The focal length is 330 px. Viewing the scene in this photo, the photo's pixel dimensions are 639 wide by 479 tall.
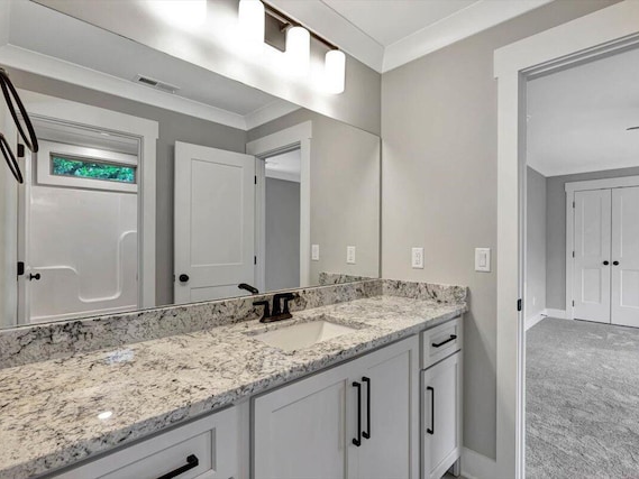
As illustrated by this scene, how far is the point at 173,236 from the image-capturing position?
1345 mm

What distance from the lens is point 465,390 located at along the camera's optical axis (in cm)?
173

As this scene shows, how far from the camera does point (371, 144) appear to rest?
7.00ft

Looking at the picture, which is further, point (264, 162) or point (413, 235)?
point (413, 235)

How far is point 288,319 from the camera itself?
1.50m

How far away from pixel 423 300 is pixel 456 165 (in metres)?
0.78

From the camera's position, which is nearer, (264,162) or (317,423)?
(317,423)

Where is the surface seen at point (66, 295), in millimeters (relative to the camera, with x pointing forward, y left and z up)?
(1090, 794, -177)

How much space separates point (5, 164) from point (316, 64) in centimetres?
140

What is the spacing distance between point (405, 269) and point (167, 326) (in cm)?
135

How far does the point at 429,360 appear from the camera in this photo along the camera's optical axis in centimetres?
149

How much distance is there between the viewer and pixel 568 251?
5256mm

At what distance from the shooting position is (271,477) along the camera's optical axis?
0.90 metres

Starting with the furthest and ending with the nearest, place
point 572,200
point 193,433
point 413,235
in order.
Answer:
point 572,200 → point 413,235 → point 193,433

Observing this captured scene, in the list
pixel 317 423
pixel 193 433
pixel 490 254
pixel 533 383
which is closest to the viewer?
pixel 193 433

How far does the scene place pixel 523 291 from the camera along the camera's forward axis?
1634 mm

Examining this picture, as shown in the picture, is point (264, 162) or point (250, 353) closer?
point (250, 353)

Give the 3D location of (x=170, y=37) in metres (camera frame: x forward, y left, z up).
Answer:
(1.28, 0.56, 0.76)

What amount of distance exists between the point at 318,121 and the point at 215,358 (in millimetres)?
1349

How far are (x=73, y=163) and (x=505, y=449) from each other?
215cm

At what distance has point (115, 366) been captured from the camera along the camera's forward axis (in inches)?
37.8

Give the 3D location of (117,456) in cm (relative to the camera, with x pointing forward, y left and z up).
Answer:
(66, 39, -42)

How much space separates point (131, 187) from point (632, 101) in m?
3.80
